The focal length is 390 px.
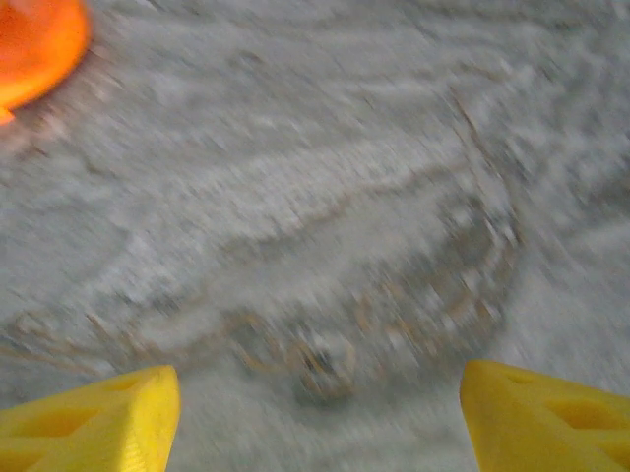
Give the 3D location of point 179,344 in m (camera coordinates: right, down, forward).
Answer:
(-0.047, 0.037, 0.131)

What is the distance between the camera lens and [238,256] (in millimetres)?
143

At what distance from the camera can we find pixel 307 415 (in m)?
0.124

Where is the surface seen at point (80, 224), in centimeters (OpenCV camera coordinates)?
(-9.0, -0.5, 14.6)

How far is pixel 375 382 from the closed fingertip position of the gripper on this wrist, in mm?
42

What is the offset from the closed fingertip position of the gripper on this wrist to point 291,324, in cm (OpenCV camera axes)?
(-1.0, -0.4, 4.1)

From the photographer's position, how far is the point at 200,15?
190 mm

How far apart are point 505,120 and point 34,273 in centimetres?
20.1

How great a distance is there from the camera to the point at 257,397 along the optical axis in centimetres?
12.5

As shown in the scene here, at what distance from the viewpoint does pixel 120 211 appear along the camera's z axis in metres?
0.148

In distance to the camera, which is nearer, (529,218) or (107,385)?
(107,385)

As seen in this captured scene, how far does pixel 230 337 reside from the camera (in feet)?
0.433

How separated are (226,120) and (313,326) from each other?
9.6 cm

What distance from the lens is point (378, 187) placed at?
156 mm

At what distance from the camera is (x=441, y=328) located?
13.6 cm

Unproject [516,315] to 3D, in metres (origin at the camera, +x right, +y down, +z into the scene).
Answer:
(0.073, 0.029, 0.138)

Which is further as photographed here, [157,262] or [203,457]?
[157,262]

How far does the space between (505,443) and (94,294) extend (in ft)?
0.436

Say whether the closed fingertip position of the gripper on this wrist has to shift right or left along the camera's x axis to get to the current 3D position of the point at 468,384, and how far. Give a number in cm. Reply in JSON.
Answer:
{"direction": "right", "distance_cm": 3.5}

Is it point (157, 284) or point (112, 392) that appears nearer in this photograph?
point (112, 392)

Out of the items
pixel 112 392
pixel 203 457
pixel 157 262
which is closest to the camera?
pixel 112 392

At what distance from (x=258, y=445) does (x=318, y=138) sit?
11.8 cm

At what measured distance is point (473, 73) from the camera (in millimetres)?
181

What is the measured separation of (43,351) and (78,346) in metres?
0.011

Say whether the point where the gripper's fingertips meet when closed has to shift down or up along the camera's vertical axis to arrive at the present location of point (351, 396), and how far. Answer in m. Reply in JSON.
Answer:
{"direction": "down", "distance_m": 0.018}

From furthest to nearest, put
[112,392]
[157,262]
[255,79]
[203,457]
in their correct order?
1. [255,79]
2. [157,262]
3. [203,457]
4. [112,392]

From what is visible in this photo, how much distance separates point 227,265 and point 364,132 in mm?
81
